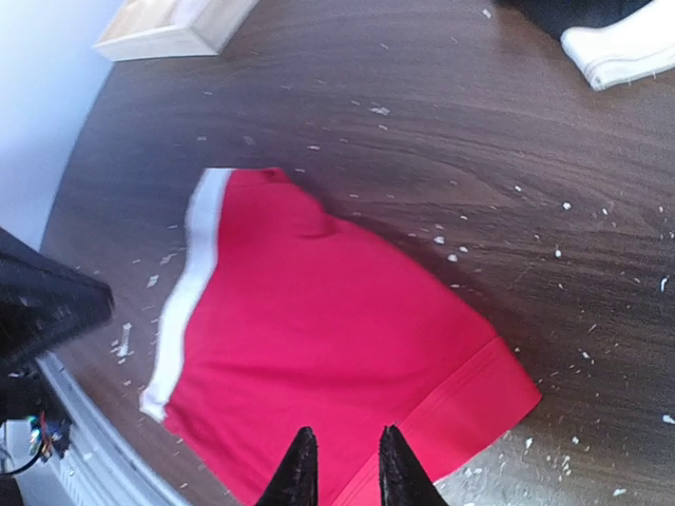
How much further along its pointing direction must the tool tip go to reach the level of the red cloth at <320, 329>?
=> approximately 93mm
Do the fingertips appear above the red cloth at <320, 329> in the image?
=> no
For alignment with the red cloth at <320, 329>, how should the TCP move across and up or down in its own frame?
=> 14mm to the left; 26mm down
